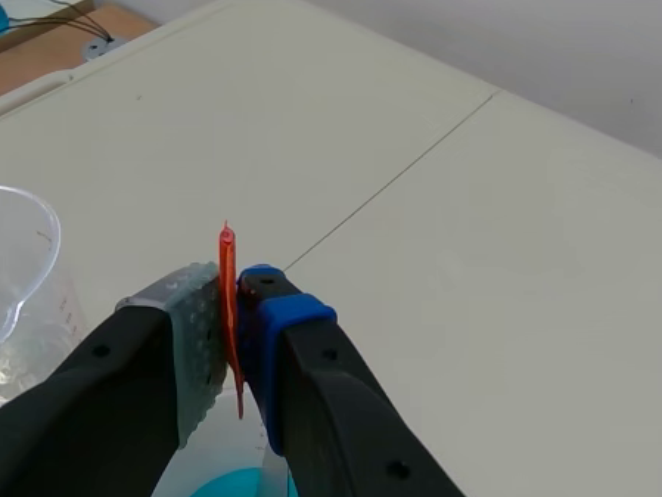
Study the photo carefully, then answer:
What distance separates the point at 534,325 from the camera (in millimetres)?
334

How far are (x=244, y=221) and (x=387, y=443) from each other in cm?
31.1

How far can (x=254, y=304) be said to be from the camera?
0.11 m

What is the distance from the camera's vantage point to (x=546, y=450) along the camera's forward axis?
285 millimetres

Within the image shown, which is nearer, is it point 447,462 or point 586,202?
point 447,462

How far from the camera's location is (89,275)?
336 millimetres

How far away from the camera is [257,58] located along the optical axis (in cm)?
49.4

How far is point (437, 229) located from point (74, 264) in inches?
8.96

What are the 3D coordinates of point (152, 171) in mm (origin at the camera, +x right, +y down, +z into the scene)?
(-124, -53, 396)

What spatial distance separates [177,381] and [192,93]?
1.287 ft

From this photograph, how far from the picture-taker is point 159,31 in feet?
1.67

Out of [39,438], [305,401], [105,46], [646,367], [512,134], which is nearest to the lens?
[39,438]

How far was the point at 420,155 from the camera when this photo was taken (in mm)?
422

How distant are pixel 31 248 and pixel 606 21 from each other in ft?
1.69

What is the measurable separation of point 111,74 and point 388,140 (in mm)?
232

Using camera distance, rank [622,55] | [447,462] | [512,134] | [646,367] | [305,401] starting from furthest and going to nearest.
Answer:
1. [622,55]
2. [512,134]
3. [646,367]
4. [447,462]
5. [305,401]

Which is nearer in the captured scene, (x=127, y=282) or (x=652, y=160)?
(x=127, y=282)

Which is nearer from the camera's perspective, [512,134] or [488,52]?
[512,134]

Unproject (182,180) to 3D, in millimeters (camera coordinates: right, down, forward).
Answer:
(-102, -46, 393)

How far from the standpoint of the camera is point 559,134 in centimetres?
44.6

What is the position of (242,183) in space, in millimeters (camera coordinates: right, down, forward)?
(-61, -44, 394)

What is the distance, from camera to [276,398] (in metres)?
0.10

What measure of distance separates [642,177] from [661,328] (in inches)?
5.05
